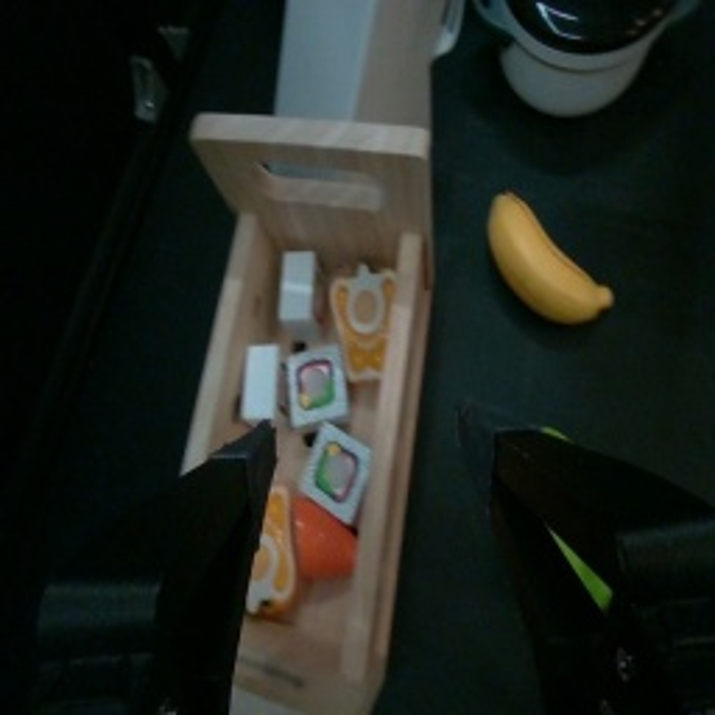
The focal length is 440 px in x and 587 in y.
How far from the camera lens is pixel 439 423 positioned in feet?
0.90

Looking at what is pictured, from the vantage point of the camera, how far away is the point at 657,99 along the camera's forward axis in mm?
292

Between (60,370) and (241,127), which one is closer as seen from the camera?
(241,127)

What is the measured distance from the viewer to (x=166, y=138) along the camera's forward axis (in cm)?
35.6

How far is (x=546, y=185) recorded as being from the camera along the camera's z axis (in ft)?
0.96

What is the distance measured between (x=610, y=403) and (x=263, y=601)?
0.21 meters

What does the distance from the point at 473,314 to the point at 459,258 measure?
0.03 metres

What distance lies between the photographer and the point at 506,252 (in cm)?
26.5

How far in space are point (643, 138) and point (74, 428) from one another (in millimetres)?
426

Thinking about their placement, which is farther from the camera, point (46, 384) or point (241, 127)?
point (46, 384)

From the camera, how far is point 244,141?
216 mm

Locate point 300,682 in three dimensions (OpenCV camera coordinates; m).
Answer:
(-0.026, 0.107, 0.192)

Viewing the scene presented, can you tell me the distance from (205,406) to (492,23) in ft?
0.81

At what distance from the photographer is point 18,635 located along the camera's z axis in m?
0.29

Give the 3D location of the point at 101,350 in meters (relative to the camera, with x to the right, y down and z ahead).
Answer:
(-0.193, -0.005, 0.326)

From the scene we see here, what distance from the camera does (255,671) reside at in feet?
0.64

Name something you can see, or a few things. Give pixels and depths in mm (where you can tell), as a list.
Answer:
- box (308,168)
- wooden crate (314,364): 263 mm
